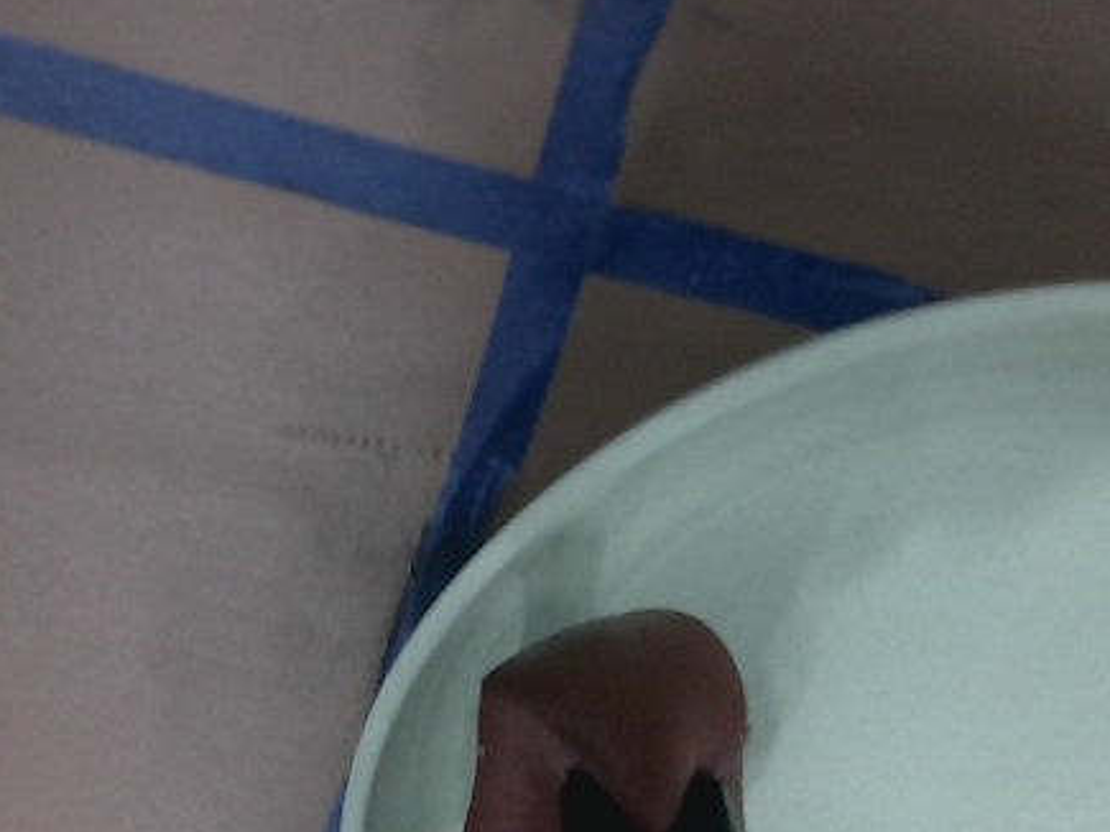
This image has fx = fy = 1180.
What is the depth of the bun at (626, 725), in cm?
15.4
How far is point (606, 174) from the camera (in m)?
0.151
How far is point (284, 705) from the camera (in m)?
0.195
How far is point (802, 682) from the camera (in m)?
0.188
